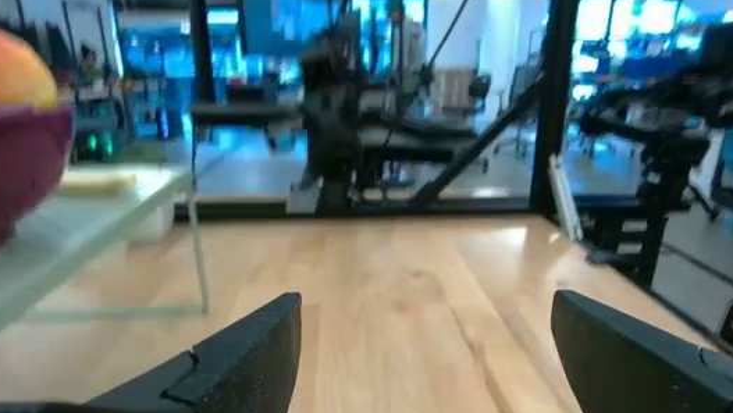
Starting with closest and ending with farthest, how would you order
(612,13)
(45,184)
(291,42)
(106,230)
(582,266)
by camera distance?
(45,184) → (106,230) → (582,266) → (291,42) → (612,13)

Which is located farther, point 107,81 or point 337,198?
point 107,81

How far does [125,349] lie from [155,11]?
502.6 centimetres

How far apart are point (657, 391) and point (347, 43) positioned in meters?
0.626

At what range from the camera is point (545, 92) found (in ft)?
2.389

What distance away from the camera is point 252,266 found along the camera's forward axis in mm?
584

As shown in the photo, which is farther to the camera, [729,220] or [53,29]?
[53,29]

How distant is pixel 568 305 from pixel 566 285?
47.4 centimetres

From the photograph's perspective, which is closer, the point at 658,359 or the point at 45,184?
the point at 658,359

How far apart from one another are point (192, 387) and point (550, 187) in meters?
0.779

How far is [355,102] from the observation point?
1.890 ft

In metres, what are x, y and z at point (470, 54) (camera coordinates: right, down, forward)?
(0.992, -1.432, 4.295)

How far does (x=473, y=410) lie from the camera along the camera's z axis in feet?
1.071

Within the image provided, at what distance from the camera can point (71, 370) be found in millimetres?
384

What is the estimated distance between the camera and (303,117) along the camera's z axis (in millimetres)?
580

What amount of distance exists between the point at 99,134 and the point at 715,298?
194.14 inches

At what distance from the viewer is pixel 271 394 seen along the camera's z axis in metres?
0.084

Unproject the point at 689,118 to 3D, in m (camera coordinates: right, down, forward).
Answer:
(0.523, -0.142, 0.711)

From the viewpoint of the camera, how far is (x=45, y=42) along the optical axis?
443.4 centimetres

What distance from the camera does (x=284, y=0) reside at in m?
1.197

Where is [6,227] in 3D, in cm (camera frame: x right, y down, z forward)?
(-19.1, 1.1, 24.3)

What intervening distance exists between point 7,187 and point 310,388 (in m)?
0.242

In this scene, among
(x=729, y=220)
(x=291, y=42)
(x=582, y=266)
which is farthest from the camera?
(x=729, y=220)
